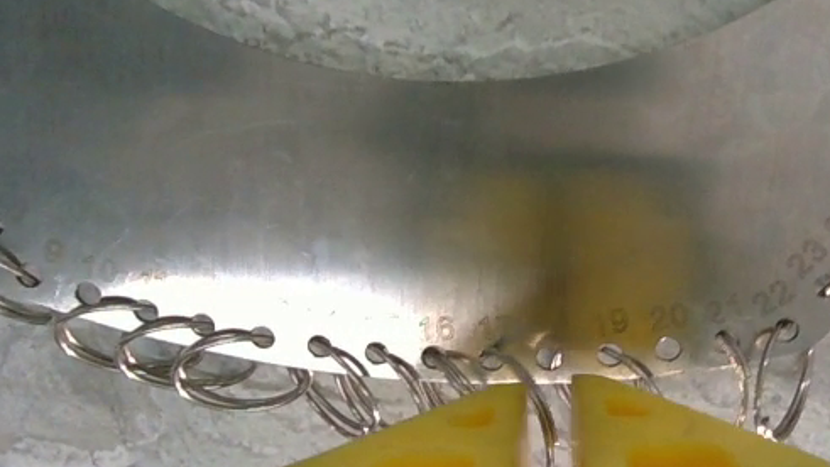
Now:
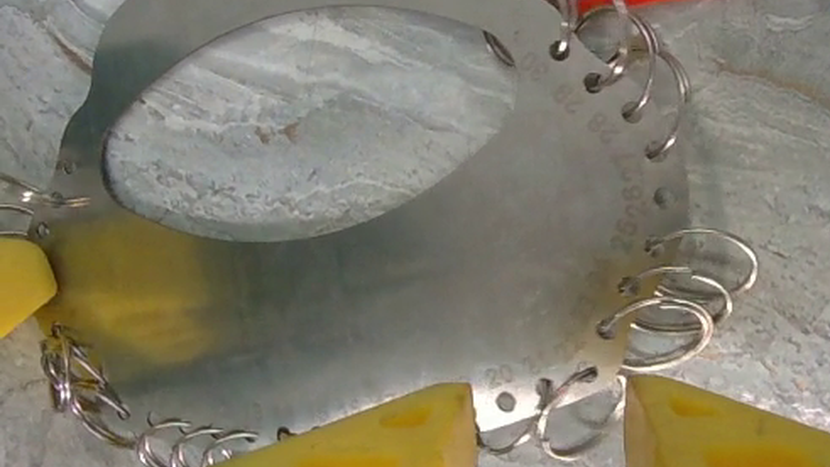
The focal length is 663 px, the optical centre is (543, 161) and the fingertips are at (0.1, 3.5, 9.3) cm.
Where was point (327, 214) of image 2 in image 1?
[517, 78]
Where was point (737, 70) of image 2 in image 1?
out of view
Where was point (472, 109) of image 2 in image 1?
out of view
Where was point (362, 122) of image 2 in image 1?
out of view
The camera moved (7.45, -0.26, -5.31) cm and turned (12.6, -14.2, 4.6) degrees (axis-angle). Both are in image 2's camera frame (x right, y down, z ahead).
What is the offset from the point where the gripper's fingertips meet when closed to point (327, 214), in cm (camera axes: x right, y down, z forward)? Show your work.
Match in image 1: (517, 78)
Lens distortion: small
Without the rotation = (517, 78) rotated by (-12.6, 14.2, -4.6) degrees = (683, 220)
Shift in x = 683 − 327 = 356 px
Pixels from centre = 683 − 543 = 140 px
Depth = (focal length × move right − pixels from centre × move ahead) ÷ shift = (663 × 7.45 − 140 × (-5.31)) ÷ 356 = (4939.35 − (-743.4)) ÷ 356 = 5682.75 ÷ 356 = 16.0 cm
Right of the camera = (x − centre x) × depth ÷ focal length = (327 − 543) × 16.0 ÷ 663 = -5.2 cm
Down from the camera = (y − centre y) × depth ÷ focal length = (214 − 161) × 16.0 ÷ 663 = 1.3 cm
From the fingertips = (right, down, depth) − fingertips = (-5.2, 1.3, 16.0) − (0.1, 3.5, 9.3) = (-5.3, -2.2, 6.7) cm
Is that point where the fingertips would close? no
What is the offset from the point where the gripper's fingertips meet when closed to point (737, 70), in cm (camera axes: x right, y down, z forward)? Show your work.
Match in image 1: out of view, so can't triangulate
Depth by eye ≈ 13.3 cm
Right of the camera = (x − centre x) × depth ÷ focal length = (737 − 543) × 13.3 ÷ 663 = 3.9 cm
Down from the camera = (y − centre y) × depth ÷ focal length = (70 − 161) × 13.3 ÷ 663 = -1.8 cm
From the fingertips = (right, down, depth) − fingertips = (3.9, -1.8, 13.3) − (0.1, 3.5, 9.3) = (3.8, -5.3, 4.0) cm
Is that point where the fingertips would close? no
